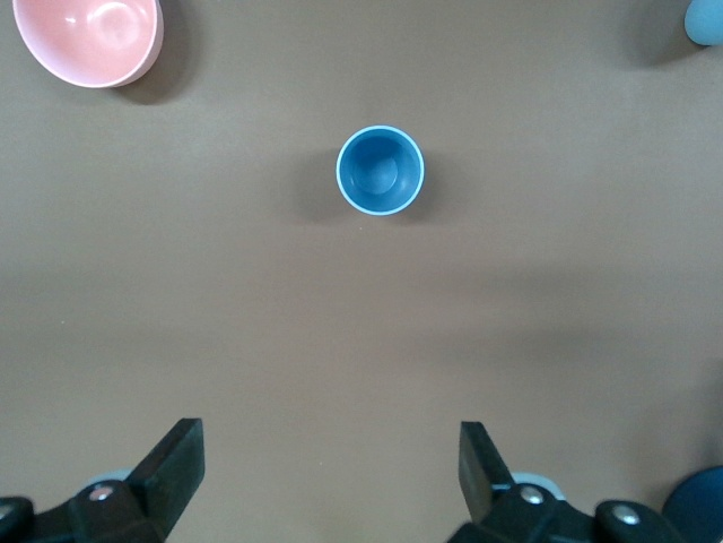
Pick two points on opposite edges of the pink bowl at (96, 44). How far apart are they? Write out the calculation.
True span ≈ 12.7 cm
Edge pixels: (26, 44), (160, 44)
Span in pixels = 160 - 26 = 134 px
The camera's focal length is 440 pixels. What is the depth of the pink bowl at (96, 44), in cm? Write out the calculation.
Distance from the camera = focal length · true span / span in pixels = 440 · 12.7 / 134 = 41.7 cm
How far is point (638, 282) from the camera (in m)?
0.515
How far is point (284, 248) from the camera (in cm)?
51.3
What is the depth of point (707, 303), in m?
0.520
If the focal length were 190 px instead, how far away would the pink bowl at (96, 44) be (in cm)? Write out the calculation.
Distance from the camera = focal length · true span / span in pixels = 190 · 12.7 / 134 = 18.0 cm
